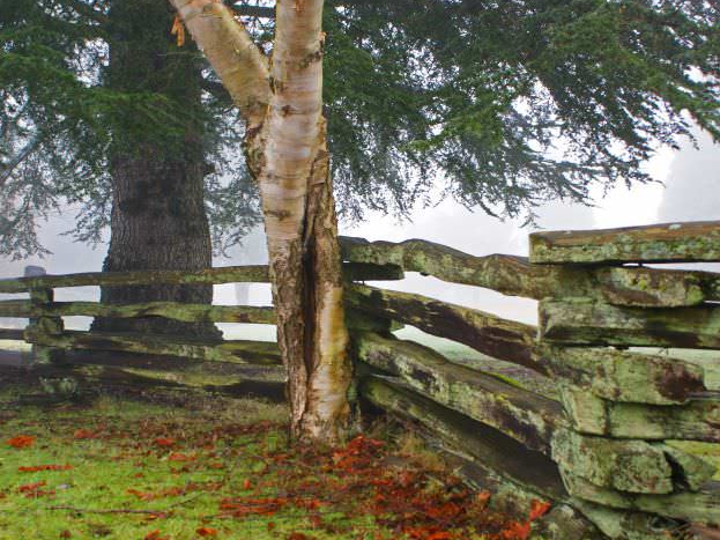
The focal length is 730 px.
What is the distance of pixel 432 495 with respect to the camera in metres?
4.43

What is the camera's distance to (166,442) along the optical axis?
20.4ft

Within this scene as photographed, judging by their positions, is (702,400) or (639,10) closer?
(702,400)

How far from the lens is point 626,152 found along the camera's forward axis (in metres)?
9.44

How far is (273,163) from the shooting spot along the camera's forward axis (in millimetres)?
5410

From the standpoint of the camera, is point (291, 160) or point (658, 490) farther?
point (291, 160)

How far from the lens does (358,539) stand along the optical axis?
3814mm

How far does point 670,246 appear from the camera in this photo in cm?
318

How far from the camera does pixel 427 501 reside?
433cm

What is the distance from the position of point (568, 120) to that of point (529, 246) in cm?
628

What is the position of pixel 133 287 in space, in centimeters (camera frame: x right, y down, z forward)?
(-309, 24, 1025)

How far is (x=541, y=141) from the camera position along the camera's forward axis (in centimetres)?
1291

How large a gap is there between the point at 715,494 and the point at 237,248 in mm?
57728

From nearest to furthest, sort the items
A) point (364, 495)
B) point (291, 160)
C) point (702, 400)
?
1. point (702, 400)
2. point (364, 495)
3. point (291, 160)

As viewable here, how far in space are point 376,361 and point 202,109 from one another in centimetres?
490

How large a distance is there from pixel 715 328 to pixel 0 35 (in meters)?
6.72

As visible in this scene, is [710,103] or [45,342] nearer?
[710,103]

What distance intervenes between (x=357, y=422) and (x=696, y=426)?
10.1 feet

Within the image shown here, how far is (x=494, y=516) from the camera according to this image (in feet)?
13.4

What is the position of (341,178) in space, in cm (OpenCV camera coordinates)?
(-34, -172, 1388)

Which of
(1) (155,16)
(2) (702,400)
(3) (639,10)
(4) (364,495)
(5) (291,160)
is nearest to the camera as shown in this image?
(2) (702,400)

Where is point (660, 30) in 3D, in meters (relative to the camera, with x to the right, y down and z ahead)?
(2.91, -2.32, 6.98)

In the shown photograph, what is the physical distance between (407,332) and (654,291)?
1176 inches
